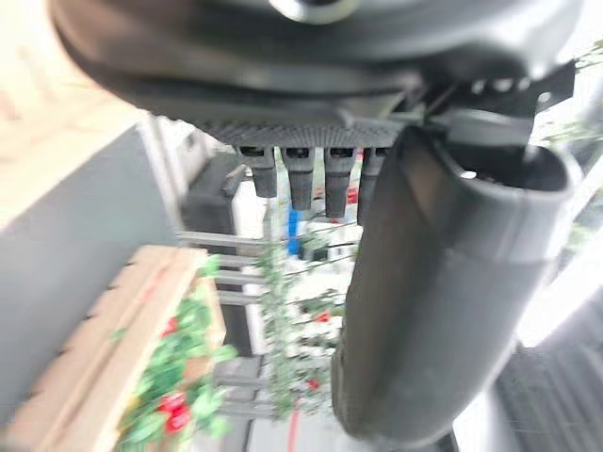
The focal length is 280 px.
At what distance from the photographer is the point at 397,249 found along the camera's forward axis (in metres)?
0.068

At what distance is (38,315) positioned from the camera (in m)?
0.438

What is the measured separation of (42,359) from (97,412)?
13.6 cm

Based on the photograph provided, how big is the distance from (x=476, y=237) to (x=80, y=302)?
26.21 inches

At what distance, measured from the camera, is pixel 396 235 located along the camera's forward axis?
0.222 ft

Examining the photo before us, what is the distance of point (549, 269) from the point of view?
0.060 m

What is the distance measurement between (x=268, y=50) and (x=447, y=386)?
3.45 inches

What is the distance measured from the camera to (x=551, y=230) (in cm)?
5.5

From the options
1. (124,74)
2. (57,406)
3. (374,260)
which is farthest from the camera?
(57,406)

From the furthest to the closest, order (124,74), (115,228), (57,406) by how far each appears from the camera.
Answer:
(115,228), (57,406), (124,74)

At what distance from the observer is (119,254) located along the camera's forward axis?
0.614 meters

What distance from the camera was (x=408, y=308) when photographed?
70 millimetres

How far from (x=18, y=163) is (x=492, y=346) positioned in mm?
464

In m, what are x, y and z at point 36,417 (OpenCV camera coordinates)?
(-0.408, 0.264, 0.402)

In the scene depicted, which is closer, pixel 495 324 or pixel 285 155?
pixel 495 324

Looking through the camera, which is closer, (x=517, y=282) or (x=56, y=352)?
(x=517, y=282)

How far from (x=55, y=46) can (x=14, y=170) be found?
0.209 m

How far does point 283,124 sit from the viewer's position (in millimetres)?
65

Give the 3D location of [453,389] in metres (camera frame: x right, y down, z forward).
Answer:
(0.036, 0.041, 0.077)

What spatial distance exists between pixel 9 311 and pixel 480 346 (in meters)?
0.577

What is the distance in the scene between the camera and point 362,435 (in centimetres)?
10.0

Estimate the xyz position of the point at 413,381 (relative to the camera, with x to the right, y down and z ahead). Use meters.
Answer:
(0.026, 0.040, 0.078)

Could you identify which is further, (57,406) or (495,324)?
(57,406)
